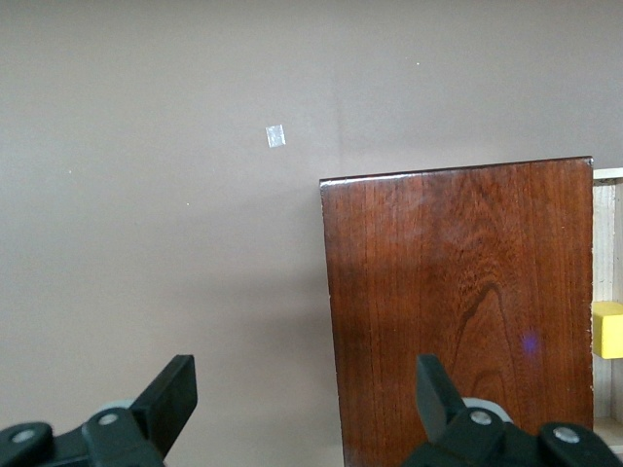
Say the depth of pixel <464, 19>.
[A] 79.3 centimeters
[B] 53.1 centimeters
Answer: [B] 53.1 centimeters
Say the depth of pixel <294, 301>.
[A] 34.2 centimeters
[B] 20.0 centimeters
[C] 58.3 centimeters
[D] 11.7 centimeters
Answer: [C] 58.3 centimeters
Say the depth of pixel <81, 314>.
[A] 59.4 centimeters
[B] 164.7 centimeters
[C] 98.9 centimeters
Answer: [A] 59.4 centimeters
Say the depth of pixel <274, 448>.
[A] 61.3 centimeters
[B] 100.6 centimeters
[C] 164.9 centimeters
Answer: [A] 61.3 centimeters
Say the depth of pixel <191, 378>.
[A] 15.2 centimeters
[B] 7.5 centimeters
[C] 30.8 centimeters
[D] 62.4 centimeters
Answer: [A] 15.2 centimeters
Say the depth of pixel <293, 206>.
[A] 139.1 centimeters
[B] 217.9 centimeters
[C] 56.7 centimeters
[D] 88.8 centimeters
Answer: [C] 56.7 centimeters
